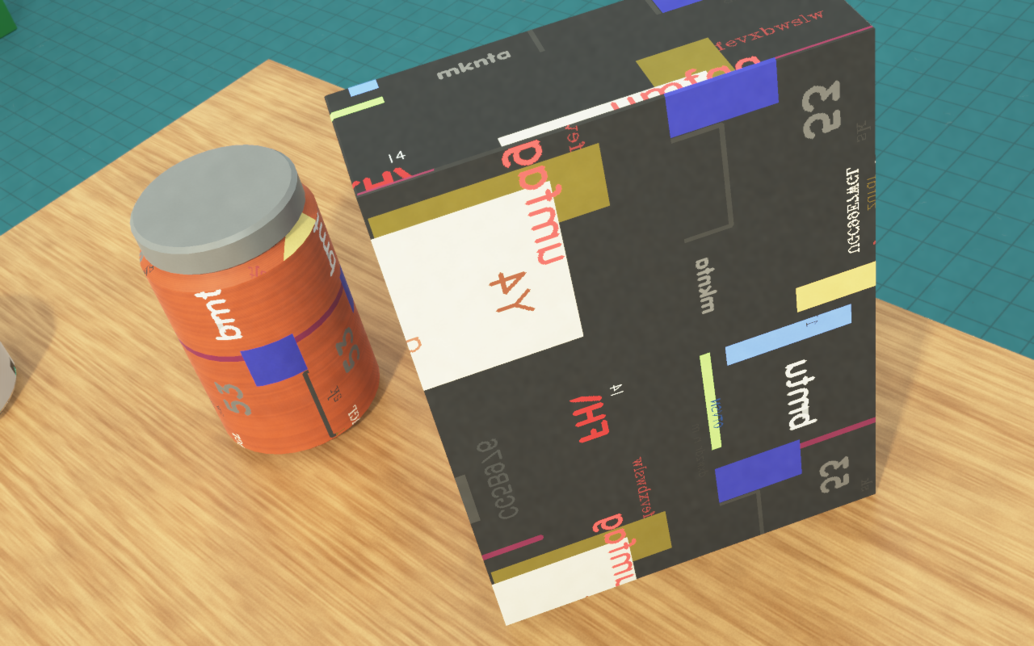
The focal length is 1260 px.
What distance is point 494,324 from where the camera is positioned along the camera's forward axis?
0.399 m

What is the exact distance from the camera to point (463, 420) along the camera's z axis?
16.61 inches

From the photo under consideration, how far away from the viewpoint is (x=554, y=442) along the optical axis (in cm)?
44.1

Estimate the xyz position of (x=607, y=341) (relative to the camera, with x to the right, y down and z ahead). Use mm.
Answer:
(30, 6, 417)

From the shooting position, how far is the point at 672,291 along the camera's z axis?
1.349ft

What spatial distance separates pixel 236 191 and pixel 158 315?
7.26 inches

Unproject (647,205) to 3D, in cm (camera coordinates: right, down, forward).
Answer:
(4.0, -3.6, 38.6)

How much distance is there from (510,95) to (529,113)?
13mm

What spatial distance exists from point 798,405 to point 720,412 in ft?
0.103

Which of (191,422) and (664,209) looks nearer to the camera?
(664,209)

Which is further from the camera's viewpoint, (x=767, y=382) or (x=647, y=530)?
(x=647, y=530)

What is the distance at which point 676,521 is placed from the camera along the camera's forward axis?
0.487 metres

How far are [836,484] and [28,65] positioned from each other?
2.822m

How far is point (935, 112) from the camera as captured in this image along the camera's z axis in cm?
215.0

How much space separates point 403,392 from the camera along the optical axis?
60.8 centimetres

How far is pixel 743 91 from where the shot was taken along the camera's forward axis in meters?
0.369

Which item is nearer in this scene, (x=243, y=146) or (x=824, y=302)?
(x=824, y=302)
